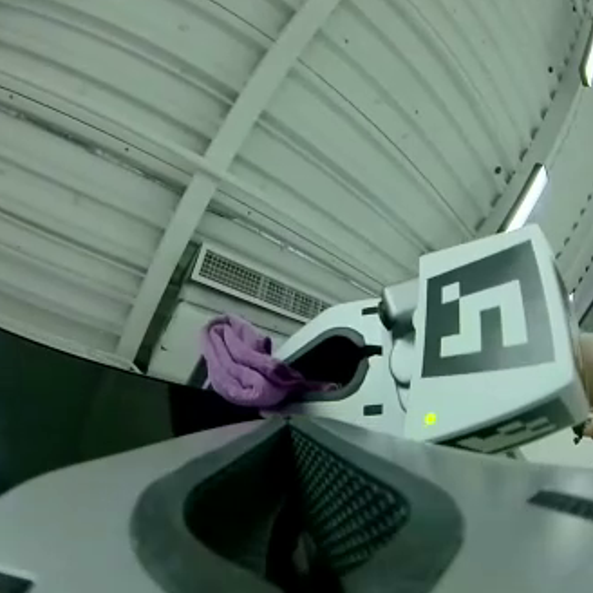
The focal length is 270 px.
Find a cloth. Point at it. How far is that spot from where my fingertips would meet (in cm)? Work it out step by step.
Where the fingertips would meet: pixel (302, 413), depth ~ 11.0 cm
Cloth: pixel (239, 358), depth ~ 16.4 cm
Forward = object depth - fingertip depth = 16.4 - 11.0 = 5.4 cm
Right of the fingertips ~ -3.5 cm
Down from the fingertips ~ -0.9 cm
Total distance = sqrt(forward**2 + right**2 + down**2) = sqrt(5.4**2 + (-3.5)**2 + (-0.9)**2) = 6.5 cm
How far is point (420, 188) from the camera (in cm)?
151.8
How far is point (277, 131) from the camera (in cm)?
115.9
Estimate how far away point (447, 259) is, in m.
0.116
